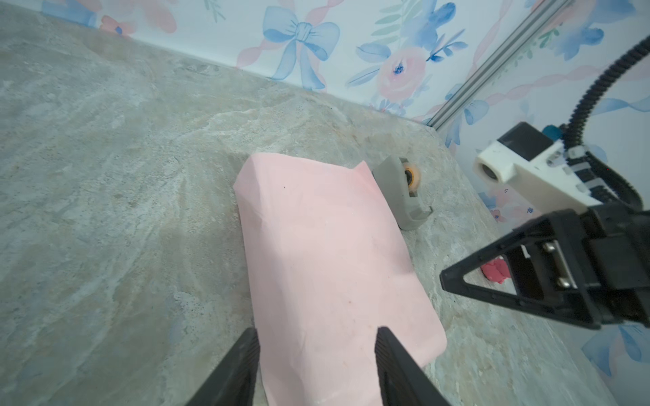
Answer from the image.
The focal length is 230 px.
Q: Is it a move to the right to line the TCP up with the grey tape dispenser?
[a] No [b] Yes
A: [b]
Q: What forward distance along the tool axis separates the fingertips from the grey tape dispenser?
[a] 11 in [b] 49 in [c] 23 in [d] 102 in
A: [a]
